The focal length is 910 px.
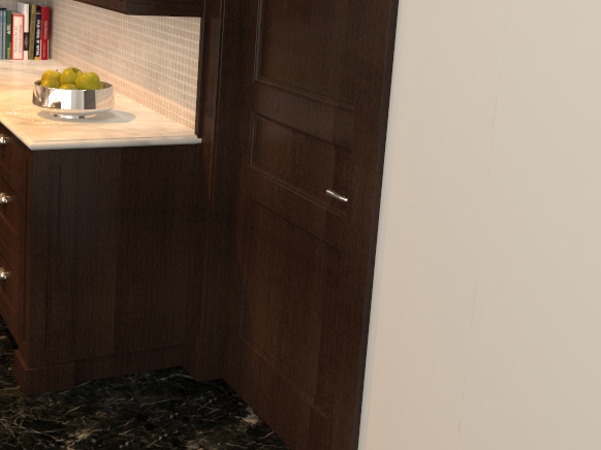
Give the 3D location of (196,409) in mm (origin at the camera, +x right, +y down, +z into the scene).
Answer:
(-363, 637, 3269)

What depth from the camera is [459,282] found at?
212 centimetres

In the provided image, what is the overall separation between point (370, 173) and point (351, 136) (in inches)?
10.8

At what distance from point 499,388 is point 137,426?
1494 mm

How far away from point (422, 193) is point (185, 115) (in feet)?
4.81

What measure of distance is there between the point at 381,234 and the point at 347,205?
16 centimetres

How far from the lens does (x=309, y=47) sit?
110 inches

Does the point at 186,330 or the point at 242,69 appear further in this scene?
the point at 186,330

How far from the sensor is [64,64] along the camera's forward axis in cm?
484

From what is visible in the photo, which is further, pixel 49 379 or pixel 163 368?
pixel 163 368

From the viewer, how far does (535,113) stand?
6.07 feet

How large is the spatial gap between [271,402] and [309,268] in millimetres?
545

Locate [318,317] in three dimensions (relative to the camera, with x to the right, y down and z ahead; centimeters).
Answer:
(6, 28, 287)

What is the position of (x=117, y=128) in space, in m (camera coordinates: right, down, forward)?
(-0.67, -0.35, 3.32)

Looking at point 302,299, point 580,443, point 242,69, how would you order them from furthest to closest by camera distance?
point 242,69 → point 302,299 → point 580,443

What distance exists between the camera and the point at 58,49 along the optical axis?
16.2ft

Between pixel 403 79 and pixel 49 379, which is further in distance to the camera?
pixel 49 379

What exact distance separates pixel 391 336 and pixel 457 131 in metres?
0.59

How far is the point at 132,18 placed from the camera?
3867mm

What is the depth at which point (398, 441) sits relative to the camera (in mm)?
2392

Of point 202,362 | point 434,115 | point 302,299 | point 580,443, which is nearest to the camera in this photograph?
point 580,443

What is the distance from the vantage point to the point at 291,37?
2.88 m

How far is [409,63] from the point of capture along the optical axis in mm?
2203
